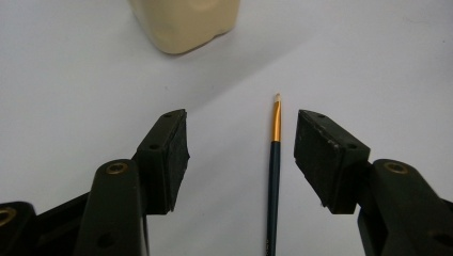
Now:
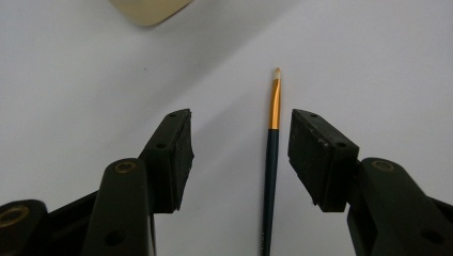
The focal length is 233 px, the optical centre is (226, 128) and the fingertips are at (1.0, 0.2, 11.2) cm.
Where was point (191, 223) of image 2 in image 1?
[193, 230]
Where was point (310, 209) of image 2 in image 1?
[314, 218]
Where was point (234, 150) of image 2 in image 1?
[239, 160]
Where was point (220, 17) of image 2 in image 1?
[233, 53]
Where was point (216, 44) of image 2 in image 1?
[228, 72]
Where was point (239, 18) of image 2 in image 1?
[249, 55]
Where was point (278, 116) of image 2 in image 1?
[279, 131]
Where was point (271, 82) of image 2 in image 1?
[273, 104]
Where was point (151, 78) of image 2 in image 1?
[169, 95]
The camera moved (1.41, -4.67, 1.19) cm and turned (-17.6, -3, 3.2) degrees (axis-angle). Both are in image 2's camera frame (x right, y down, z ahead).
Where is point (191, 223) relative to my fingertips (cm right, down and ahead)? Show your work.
Match in image 1: (193, 230)
Lens distortion: small
With the camera's turn undone = (193, 230) rotated by (17.6, 3, -3.2) degrees = (211, 154)
Disparity in y = 154 - 223 = -69 px
Pixels from centre = 154 - 128 = 26 px
Depth = (focal length · move down - pixels from centre · move ahead) / disparity = (233 · (-4.67) - 26 · 1.19) / (-69) = (-1088.11 - 30.94) / (-69) = -1119.05 / (-69) = 16.2 cm
Right of the camera = (x - centre x) · depth / focal length = (191 - 226) · 16.2 / 233 = -2.4 cm
Down from the camera = (y - centre y) · depth / focal length = (223 - 128) · 16.2 / 233 = 6.6 cm
Offset = (right, down, depth) - fingertips = (-2.4, 6.6, 16.2) - (1.0, 0.2, 11.2) = (-3.4, 6.4, 5.0) cm
Between the fingers? no
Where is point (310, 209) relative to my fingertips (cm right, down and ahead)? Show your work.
Match in image 1: (314, 218)
Lens distortion: small
With the camera's turn undone = (314, 218) rotated by (17.6, 3, -3.2) degrees = (325, 138)
Disparity in y = 138 - 209 = -71 px
Pixels from centre = 138 - 128 = 10 px
Depth = (focal length · move down - pixels from centre · move ahead) / disparity = (233 · (-4.67) - 10 · 1.19) / (-71) = (-1088.11 - 11.9) / (-71) = -1100.01 / (-71) = 15.5 cm
Right of the camera = (x - centre x) · depth / focal length = (310 - 226) · 15.5 / 233 = 5.6 cm
Down from the camera = (y - centre y) · depth / focal length = (209 - 128) · 15.5 / 233 = 5.4 cm
Offset = (right, down, depth) - fingertips = (5.6, 5.4, 15.5) - (1.0, 0.2, 11.2) = (4.6, 5.2, 4.3) cm
Between the fingers? no
